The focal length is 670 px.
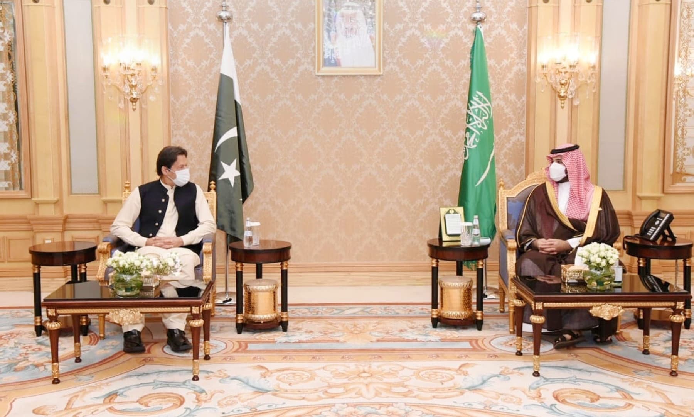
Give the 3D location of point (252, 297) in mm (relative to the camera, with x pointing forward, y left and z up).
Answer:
(5133, 729, -684)

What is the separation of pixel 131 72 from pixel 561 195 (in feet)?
12.9

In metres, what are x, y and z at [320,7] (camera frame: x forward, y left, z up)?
(6.89, 0.27, 2.07)

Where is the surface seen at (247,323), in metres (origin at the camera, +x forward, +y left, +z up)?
(5.16, 0.77, -0.89)

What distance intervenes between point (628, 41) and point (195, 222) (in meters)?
4.71

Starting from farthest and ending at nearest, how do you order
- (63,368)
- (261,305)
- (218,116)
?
(218,116), (261,305), (63,368)

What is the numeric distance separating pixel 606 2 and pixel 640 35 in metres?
0.48

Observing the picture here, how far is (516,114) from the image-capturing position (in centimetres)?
705

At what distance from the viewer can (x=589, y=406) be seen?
3674 millimetres

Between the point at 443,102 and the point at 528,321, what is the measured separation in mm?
2896

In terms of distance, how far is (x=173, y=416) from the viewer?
3559 millimetres

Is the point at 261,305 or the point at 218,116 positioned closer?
the point at 261,305

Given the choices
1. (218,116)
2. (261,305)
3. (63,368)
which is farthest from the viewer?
(218,116)

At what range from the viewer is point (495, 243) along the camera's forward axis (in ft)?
24.0

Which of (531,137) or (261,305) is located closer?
(261,305)

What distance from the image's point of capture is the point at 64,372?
425 cm

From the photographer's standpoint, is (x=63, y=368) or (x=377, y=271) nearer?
(x=63, y=368)

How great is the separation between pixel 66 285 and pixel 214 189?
6.32ft

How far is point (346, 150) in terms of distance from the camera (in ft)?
23.2

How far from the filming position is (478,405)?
369cm

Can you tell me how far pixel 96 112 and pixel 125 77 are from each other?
809 mm

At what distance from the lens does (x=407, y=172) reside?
7.12 metres

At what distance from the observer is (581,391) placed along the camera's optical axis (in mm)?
3893
